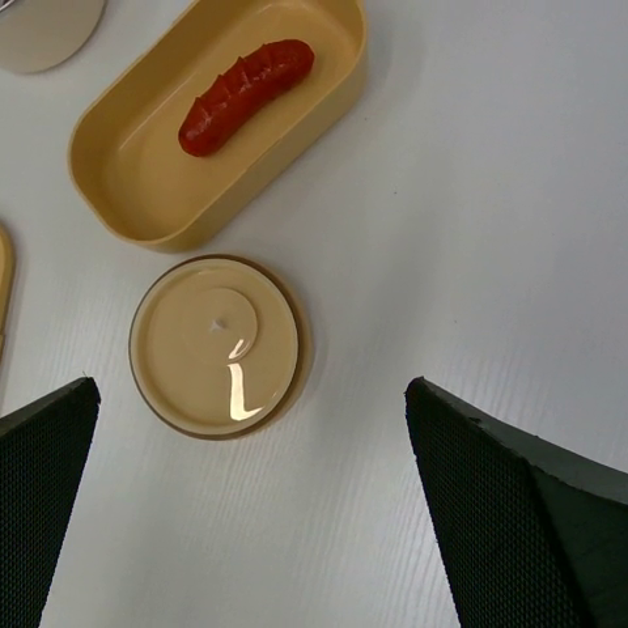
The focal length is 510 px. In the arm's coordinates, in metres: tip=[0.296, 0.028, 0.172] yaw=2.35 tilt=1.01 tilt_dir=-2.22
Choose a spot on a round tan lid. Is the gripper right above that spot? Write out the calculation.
Round tan lid: at (219, 334)
Spot straight below the gripper: (312, 384)
Gap right in the picture ~ -0.055 m
Gap up in the picture ~ 0.030 m
Picture right, in the arm's axes = (cos(yaw), sin(yaw)) = (cos(2.35), sin(2.35)) = (-0.703, 0.711)
Picture up, in the arm's axes = (-sin(yaw), cos(yaw)) = (-0.711, -0.703)
Move = gap right * picture right + gap up * picture up = -0.055 * (-0.703, 0.711) + 0.030 * (-0.711, -0.703) = (0.017, -0.060) m
Goal = tip + move = (0.296, 0.028) + (0.017, -0.060) = (0.313, -0.032) m
Distance to move = sqrt(0.017**2 + (-0.060)**2) = 0.062 m
Lined up (within 0.02 m)? 0.062 >= 0.02, so no
